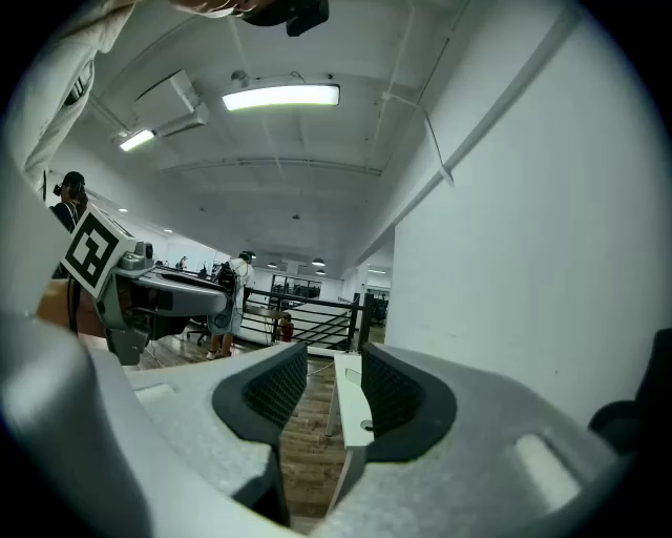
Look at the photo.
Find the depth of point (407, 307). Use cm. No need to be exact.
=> 141 centimetres.
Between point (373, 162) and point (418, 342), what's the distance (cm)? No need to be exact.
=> 309 centimetres.
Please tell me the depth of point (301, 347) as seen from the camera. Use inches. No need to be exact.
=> 4 inches.
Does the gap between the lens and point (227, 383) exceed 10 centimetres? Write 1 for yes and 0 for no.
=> 0
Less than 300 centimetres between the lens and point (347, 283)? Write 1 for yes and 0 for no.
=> 0
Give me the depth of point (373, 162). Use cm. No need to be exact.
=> 273 centimetres.
